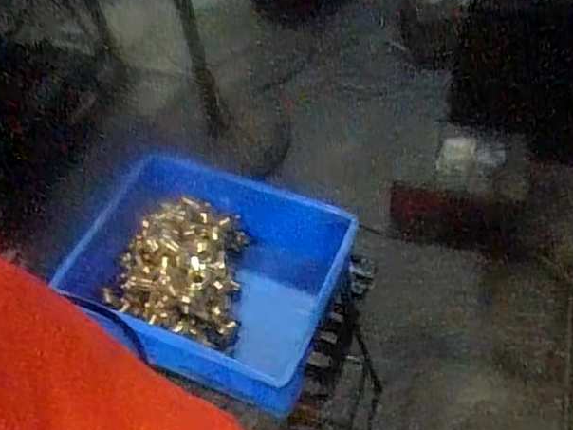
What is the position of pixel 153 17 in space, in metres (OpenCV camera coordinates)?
(-0.147, -0.218, 0.640)

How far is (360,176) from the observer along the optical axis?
2.709 feet

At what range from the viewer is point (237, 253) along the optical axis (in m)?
0.856

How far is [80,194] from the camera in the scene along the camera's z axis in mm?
805

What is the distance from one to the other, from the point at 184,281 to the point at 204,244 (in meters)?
0.059

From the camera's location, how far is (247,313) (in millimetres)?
872

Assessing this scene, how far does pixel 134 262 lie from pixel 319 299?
264mm

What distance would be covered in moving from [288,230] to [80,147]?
0.310m

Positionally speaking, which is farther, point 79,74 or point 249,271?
point 249,271

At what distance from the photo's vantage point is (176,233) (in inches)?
31.81

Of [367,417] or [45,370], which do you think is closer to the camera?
[45,370]

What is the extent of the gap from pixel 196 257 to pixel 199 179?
4.24 inches

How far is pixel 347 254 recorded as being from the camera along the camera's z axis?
0.800 m

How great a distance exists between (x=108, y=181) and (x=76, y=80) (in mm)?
144

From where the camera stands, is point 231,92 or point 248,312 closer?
point 231,92

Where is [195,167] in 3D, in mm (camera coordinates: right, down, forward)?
(-124, -65, 786)

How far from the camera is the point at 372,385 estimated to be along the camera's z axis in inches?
50.93

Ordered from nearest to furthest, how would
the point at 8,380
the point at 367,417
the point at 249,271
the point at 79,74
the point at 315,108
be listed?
the point at 8,380, the point at 315,108, the point at 79,74, the point at 249,271, the point at 367,417

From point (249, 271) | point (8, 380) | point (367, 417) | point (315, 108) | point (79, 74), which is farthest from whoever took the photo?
point (367, 417)

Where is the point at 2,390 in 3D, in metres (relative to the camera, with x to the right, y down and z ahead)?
(-0.094, 0.058, 0.191)

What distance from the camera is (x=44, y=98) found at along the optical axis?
2.534 feet

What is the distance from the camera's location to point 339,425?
1322 millimetres

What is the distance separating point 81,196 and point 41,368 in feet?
2.092
